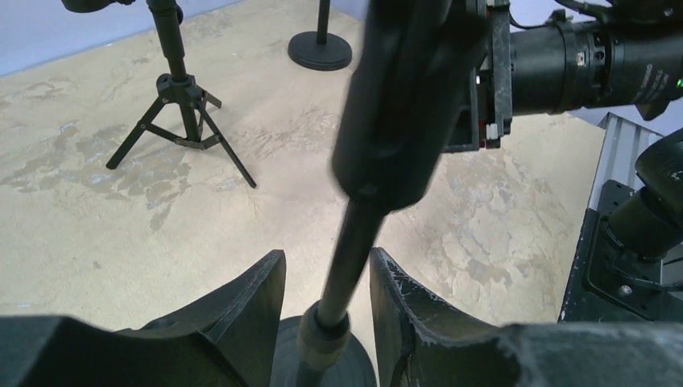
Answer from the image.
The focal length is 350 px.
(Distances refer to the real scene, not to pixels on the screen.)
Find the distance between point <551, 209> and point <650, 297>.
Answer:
13.1 cm.
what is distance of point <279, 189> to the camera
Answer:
38.8 cm.
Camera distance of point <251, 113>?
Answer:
46.7 cm.
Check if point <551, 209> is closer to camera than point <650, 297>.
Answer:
No.
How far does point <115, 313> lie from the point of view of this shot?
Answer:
27.9 cm.
